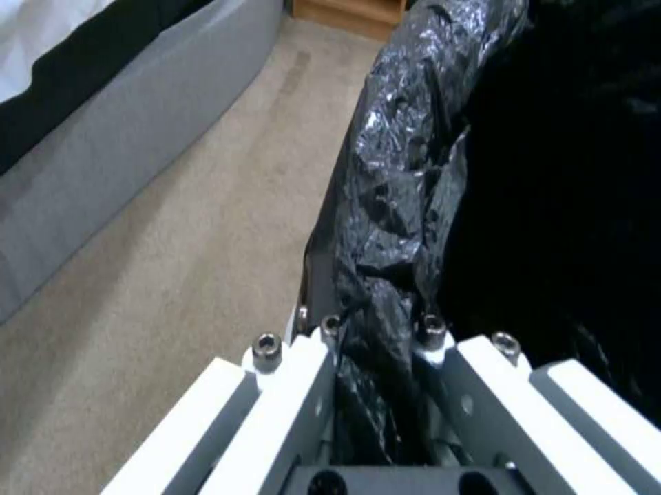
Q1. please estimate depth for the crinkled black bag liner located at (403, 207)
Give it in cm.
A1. It's 10.9 centimeters away.

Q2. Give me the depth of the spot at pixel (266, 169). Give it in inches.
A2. Somewhere near 29.9 inches.

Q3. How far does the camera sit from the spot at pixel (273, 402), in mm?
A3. 75 millimeters from the camera.

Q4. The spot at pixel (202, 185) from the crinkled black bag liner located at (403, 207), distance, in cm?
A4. About 66.7 centimeters apart.

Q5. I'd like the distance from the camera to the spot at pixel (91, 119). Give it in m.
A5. Maybe 0.515 meters.

